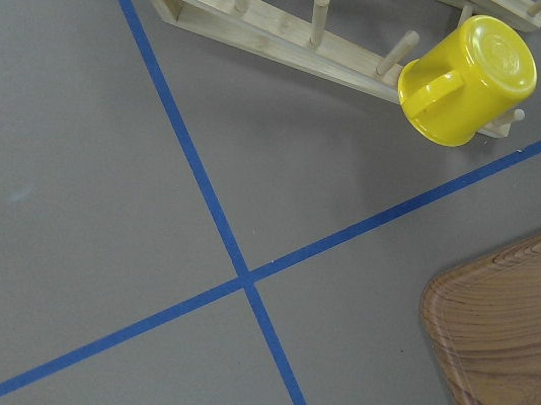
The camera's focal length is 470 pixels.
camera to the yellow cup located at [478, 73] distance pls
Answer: 29.9 centimetres.
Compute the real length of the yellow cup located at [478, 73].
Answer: 9.3 centimetres.
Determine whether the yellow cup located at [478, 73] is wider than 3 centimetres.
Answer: Yes.
